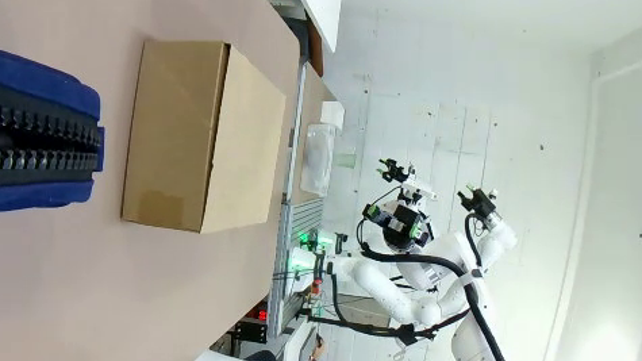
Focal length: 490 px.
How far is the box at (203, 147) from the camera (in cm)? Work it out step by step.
Actual size ≈ 17.6 cm
Endpoints: (193, 230), (218, 42)
Apparent size = sqrt((218 - 193)^2 + (230 - 42)^2) = 190 px
Depth = focal length * actual size / apparent size = 490 * 17.6 / 190 = 45.4 cm
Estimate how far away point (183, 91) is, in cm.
43.5
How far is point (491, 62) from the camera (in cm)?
307.0
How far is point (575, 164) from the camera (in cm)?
305.7
